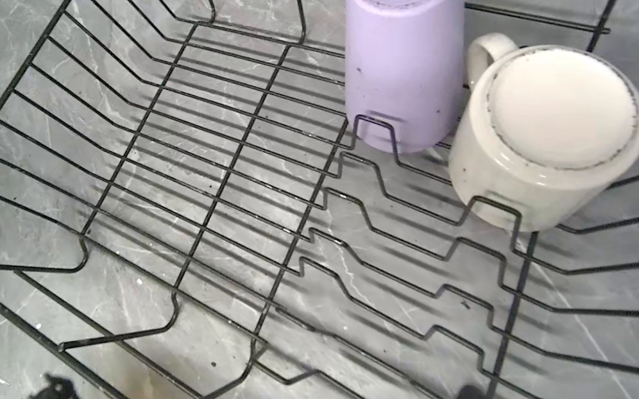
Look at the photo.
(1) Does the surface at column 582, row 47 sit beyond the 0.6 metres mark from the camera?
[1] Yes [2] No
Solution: 2
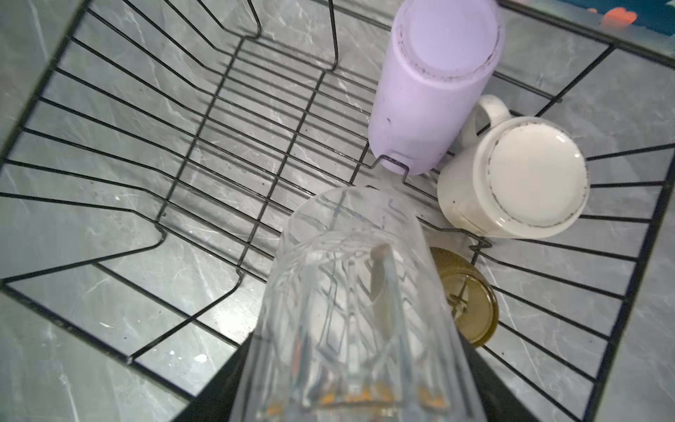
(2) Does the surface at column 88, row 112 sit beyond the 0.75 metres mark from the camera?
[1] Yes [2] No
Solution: 2
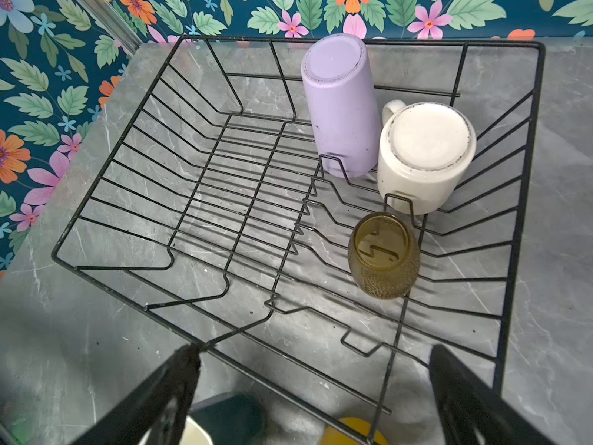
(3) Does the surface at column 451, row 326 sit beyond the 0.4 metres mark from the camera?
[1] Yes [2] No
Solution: 2
